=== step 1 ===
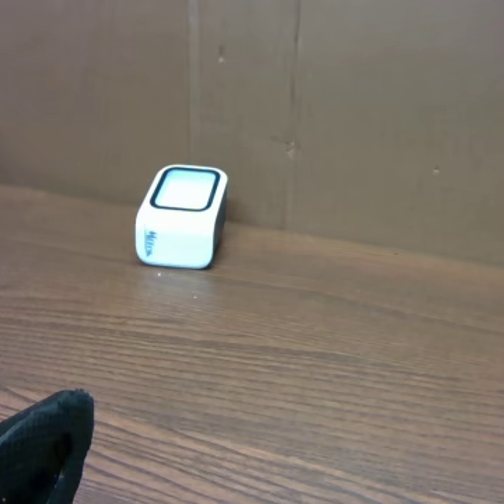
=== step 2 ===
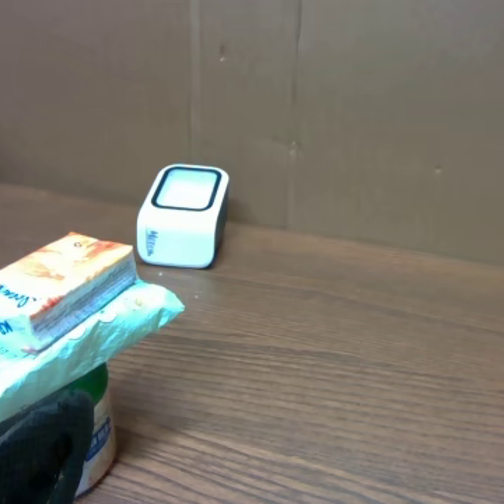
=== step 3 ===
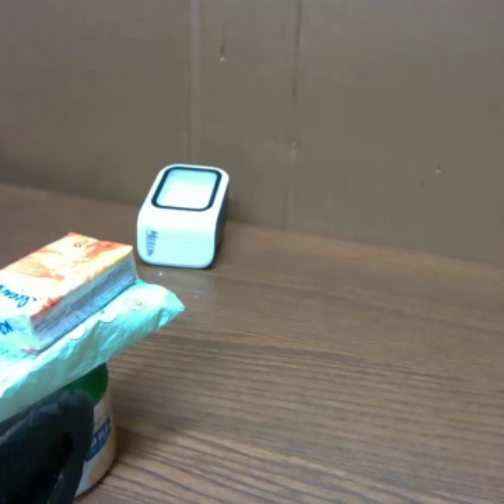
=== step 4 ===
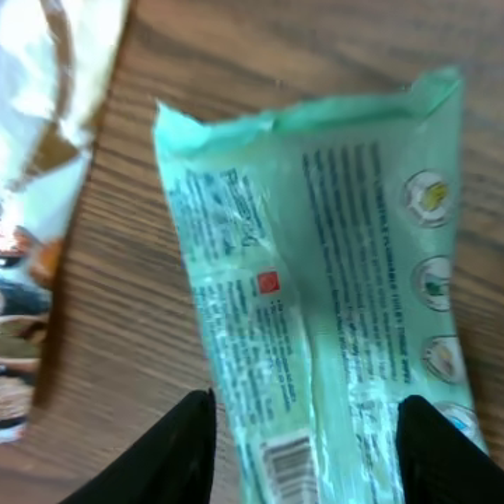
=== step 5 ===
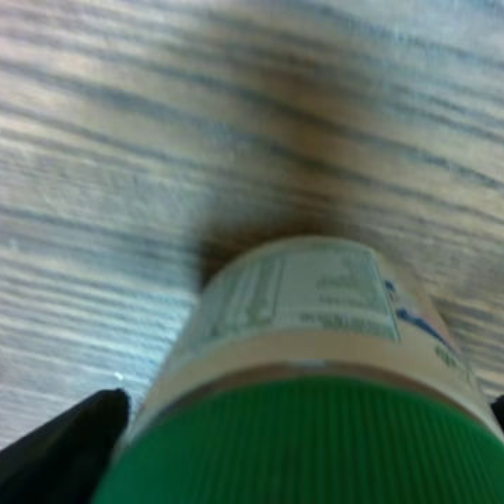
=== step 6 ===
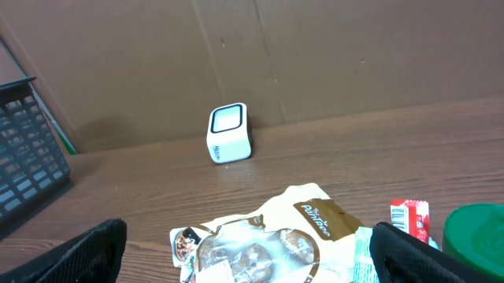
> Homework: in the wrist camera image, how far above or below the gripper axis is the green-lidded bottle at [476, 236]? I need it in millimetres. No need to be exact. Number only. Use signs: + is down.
+59
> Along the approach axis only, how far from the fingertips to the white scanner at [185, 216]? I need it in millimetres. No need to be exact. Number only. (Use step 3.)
405
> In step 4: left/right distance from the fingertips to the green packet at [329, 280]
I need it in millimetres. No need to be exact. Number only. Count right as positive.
+5
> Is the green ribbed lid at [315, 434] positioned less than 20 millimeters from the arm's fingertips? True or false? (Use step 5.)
false
